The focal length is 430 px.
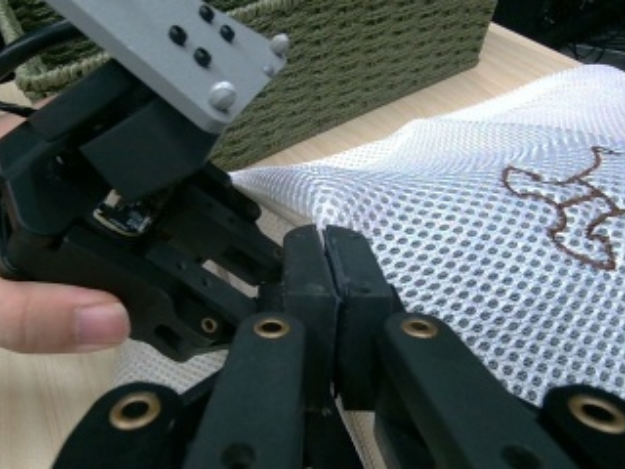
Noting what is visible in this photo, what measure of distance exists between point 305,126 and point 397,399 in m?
0.299

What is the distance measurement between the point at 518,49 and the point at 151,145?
44.7 centimetres

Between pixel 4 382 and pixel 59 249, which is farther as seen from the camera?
pixel 4 382

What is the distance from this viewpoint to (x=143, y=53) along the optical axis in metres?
0.084

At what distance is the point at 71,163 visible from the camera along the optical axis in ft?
0.382

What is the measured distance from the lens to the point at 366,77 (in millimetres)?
350

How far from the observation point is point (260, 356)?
6.5 cm

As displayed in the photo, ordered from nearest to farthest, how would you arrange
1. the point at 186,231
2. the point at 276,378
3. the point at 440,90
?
1. the point at 276,378
2. the point at 186,231
3. the point at 440,90

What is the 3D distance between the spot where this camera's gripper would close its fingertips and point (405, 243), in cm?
6.6

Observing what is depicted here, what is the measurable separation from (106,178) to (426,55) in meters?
0.335

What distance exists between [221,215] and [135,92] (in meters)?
0.066

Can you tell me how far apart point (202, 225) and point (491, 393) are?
0.125 metres

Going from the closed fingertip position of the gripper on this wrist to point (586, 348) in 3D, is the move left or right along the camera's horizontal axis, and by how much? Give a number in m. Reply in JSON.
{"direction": "right", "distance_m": 0.090}

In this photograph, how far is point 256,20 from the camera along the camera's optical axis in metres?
0.263

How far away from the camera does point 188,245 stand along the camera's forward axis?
0.168m

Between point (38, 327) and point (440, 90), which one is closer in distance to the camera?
point (38, 327)

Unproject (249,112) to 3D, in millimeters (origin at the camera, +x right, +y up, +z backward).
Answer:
(-46, 88, -305)

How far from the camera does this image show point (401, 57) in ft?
1.172

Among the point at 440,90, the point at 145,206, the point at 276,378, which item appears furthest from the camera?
the point at 440,90

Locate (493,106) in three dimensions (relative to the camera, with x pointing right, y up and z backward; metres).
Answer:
(0.153, 0.109, -0.370)

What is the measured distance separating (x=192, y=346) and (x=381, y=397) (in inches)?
2.83

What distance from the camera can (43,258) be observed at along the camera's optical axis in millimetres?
109

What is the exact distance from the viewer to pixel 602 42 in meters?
1.405

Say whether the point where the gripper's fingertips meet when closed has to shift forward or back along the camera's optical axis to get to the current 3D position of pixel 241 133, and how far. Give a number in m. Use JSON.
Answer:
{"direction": "forward", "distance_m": 0.199}

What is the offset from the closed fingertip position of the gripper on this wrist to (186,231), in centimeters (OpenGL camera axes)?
(-5.1, 0.8, -5.0)

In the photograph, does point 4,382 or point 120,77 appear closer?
point 120,77

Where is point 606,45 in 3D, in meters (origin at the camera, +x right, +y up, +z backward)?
(0.922, 0.594, -1.392)
